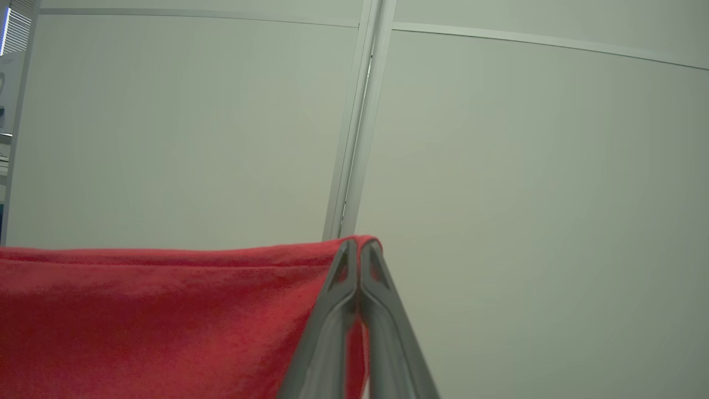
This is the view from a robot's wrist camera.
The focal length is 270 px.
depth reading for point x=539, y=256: 51.5 centimeters
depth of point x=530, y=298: 51.9 centimeters
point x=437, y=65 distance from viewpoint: 54.3 centimeters
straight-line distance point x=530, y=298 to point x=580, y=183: 23.4 centimeters
